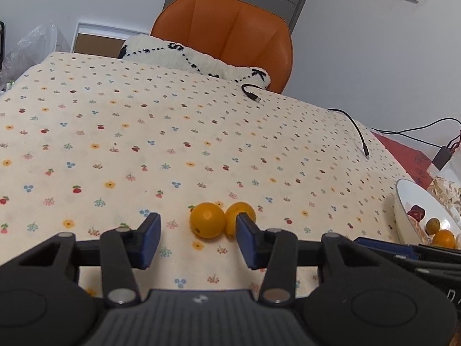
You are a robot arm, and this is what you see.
**Question:** In this wrist-camera image, is the orange at (207, 220) closer to the camera than the white plate at (410, 195) or farther from it?
[A] closer
[B] farther
**Answer:** [A] closer

**Question:** Horizontal direction for moving the white plate at (410, 195) to the orange at (207, 220)? (left/right)
[A] right
[B] left
**Answer:** [B] left

**Question:** Can you confirm whether the orange at (207, 220) is wider than 5 centimetres?
[A] Yes
[B] No
**Answer:** [B] No

